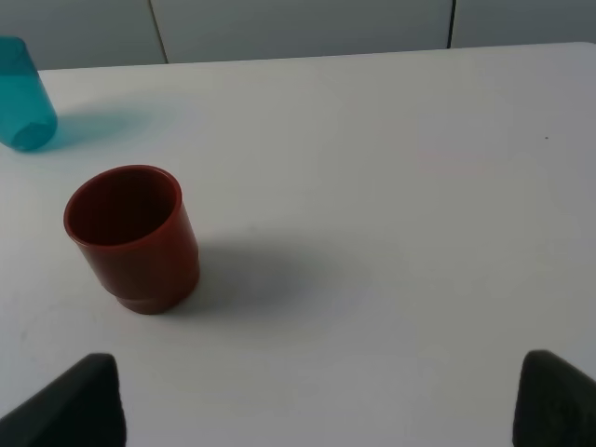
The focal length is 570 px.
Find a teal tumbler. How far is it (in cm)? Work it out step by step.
Pixel: (23, 93)
Opposite edges: (28, 54), (28, 151)
Apparent span = 151 - 54 = 97 px
Actual span ≈ 8.6 cm
Depth = focal length × actual span / apparent span = 570 × 8.6 / 97 = 50.5 cm
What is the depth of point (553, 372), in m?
0.104
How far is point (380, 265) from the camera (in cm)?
39.8
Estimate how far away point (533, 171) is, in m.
0.458
